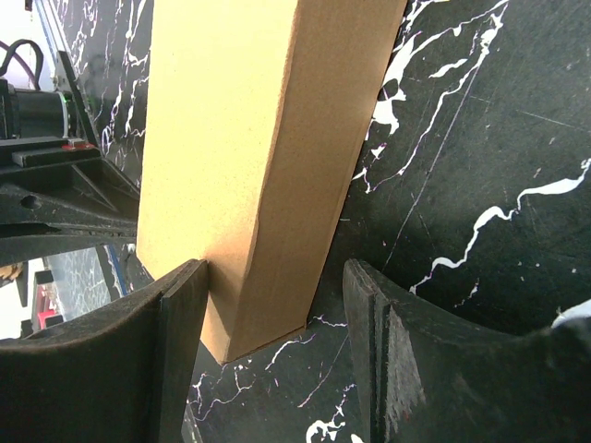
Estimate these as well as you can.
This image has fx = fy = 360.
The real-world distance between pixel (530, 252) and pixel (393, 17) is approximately 8.8 centimeters.
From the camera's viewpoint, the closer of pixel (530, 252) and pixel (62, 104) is pixel (530, 252).
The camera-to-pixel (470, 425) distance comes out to 5.3 centimeters.
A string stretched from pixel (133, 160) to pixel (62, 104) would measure 19.5 centimeters.
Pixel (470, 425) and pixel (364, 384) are 6.0 centimeters apart.
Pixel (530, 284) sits 10.7 centimeters from the camera.
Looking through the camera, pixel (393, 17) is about 12.3 centimeters away.
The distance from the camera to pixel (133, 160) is 33.5 centimeters.
